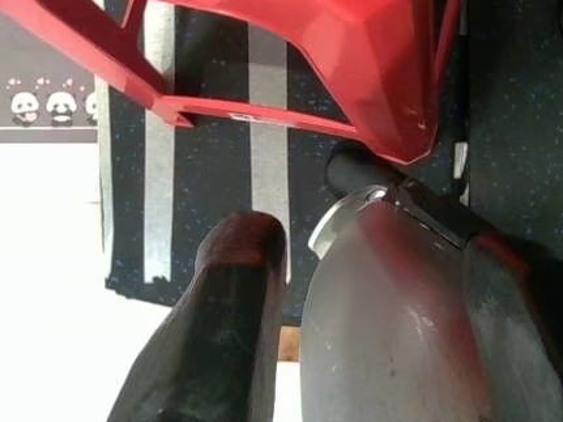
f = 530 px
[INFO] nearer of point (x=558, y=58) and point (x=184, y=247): point (x=558, y=58)
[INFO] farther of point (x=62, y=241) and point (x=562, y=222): point (x=62, y=241)
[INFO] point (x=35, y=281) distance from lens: 0.869 m
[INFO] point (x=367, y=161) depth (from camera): 0.595 m
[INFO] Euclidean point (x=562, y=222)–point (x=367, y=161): 0.253 m
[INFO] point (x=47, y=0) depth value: 0.314 m
